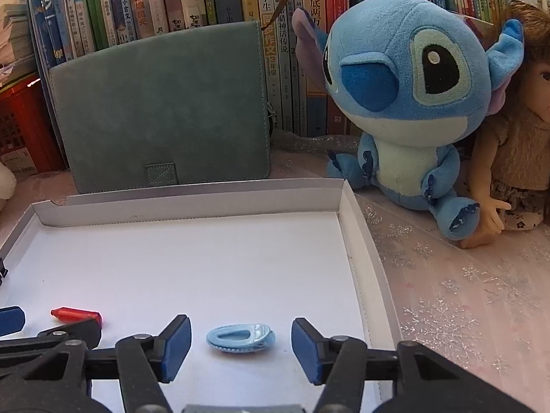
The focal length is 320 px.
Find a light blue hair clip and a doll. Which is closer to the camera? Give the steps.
Light blue hair clip: pixel (237, 338), depth ~ 17.7 cm
Doll: pixel (506, 157), depth ~ 21.0 cm
Depths: 17.7 < 21.0
Closer: light blue hair clip
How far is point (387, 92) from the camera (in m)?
0.18
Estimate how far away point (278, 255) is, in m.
0.23
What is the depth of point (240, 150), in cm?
27.8
